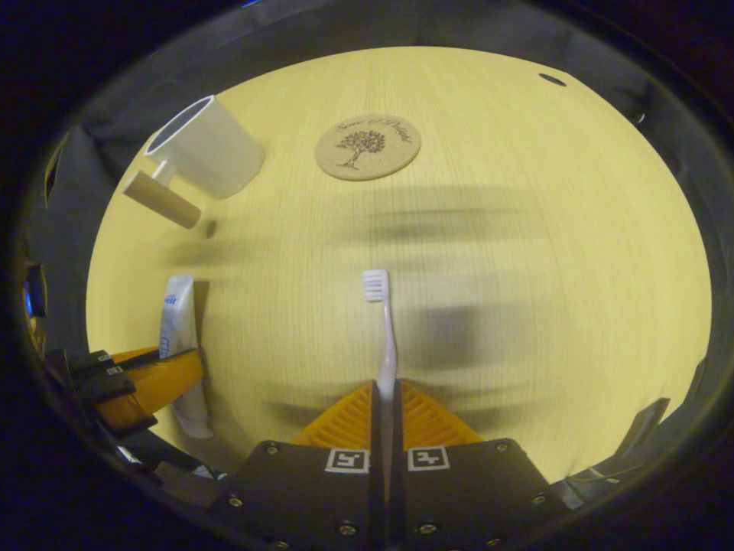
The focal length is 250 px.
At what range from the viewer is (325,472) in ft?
0.181

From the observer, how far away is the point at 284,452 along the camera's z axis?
0.209 feet

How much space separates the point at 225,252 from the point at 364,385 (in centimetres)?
16.3

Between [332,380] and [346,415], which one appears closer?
[346,415]

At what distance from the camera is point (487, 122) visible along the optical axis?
0.186 m

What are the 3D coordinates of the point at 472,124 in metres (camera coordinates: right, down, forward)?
(0.097, -0.168, 0.187)

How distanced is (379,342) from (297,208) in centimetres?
12.9

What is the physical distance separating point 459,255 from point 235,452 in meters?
0.262

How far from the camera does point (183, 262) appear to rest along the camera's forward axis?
0.202m

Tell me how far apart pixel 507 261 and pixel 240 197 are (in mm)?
230

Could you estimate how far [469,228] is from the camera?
159 mm

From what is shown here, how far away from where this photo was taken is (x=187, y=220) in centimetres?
16.0

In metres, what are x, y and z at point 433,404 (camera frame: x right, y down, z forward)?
(0.033, 0.072, 0.107)

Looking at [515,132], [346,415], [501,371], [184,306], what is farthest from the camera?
[515,132]

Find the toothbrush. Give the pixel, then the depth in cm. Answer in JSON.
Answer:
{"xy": [388, 372], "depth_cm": 14.0}

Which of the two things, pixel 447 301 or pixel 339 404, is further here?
pixel 447 301

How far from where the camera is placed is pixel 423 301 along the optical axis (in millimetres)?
152

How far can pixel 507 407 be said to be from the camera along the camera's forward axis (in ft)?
0.401
